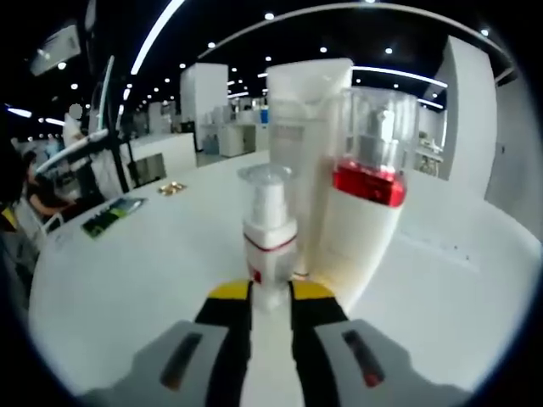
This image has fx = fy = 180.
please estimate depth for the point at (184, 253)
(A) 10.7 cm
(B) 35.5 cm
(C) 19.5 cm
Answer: C
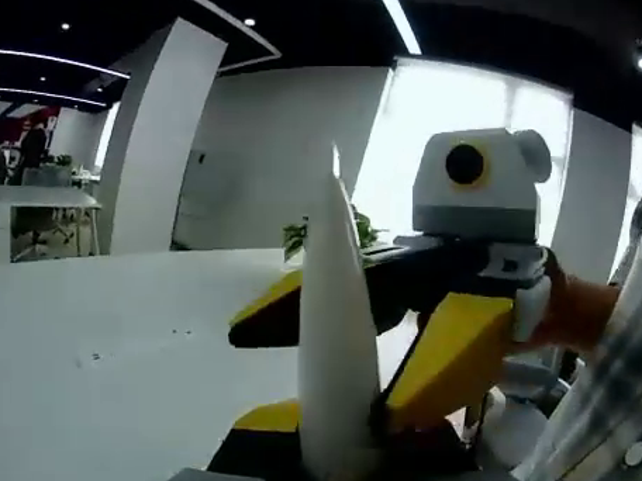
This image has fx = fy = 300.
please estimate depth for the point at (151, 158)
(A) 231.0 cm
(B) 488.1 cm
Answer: A
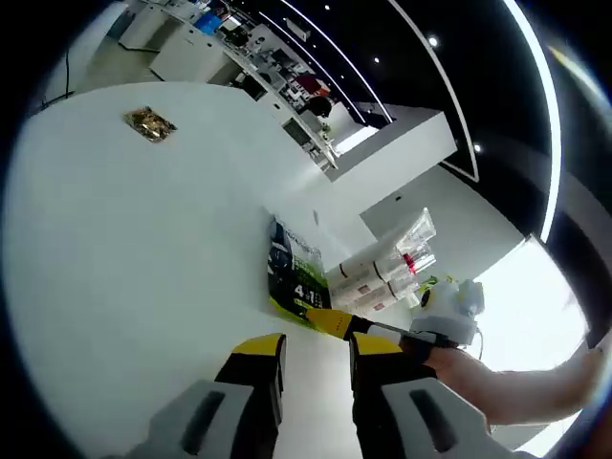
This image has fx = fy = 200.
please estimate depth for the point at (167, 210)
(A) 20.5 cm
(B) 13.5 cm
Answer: B
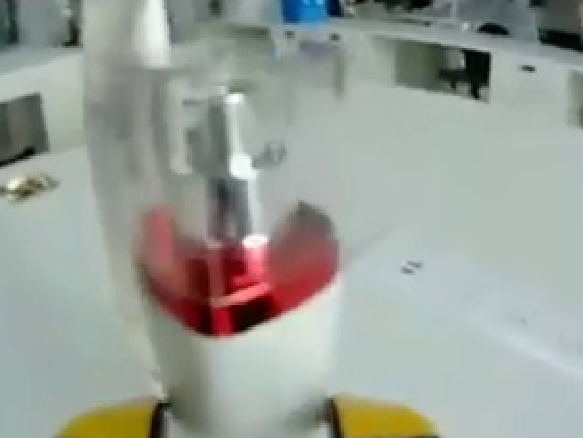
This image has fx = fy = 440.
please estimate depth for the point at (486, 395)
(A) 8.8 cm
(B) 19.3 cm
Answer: B
